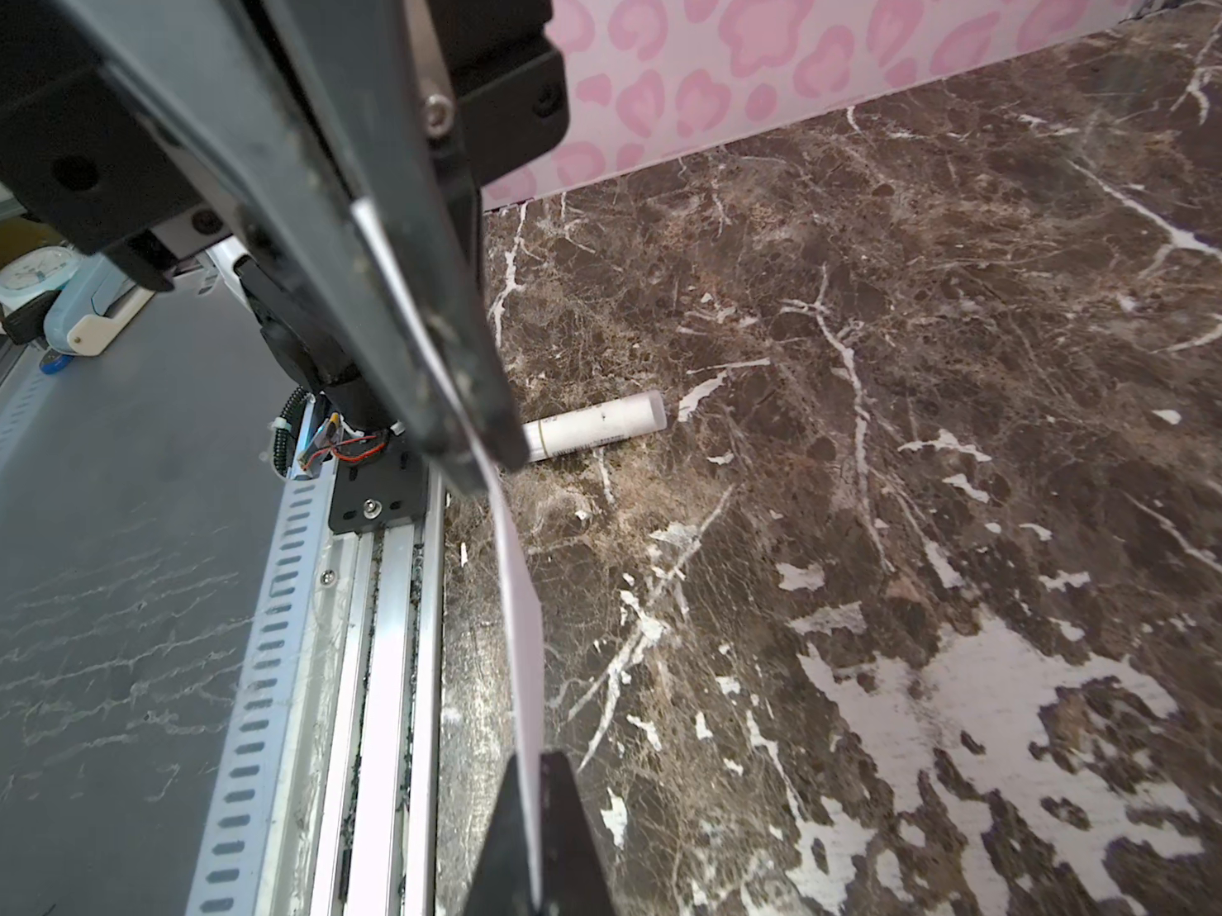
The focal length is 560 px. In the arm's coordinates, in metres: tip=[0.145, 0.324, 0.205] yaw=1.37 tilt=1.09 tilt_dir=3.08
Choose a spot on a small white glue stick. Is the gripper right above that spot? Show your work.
Small white glue stick: at (634, 415)
Spot straight below the gripper: (642, 798)
Offset right in the image ~ 0.019 m
Offset up in the image ~ 0.195 m
Image right, in the arm's axes = (cos(yaw), sin(yaw)) = (cos(1.37), sin(1.37)) = (0.199, 0.980)
Image up, in the arm's axes = (-sin(yaw), cos(yaw)) = (-0.980, 0.199)
Move = offset right * image right + offset up * image up = 0.019 * (0.199, 0.980) + 0.195 * (-0.980, 0.199) = (-0.187, 0.057) m
Target = tip + move = (0.145, 0.324) + (-0.187, 0.057) = (-0.042, 0.381) m
Length of the move = sqrt((-0.187)**2 + 0.057**2) = 0.195 m
Lined up (within 0.02 m)? 0.195 >= 0.02, so no
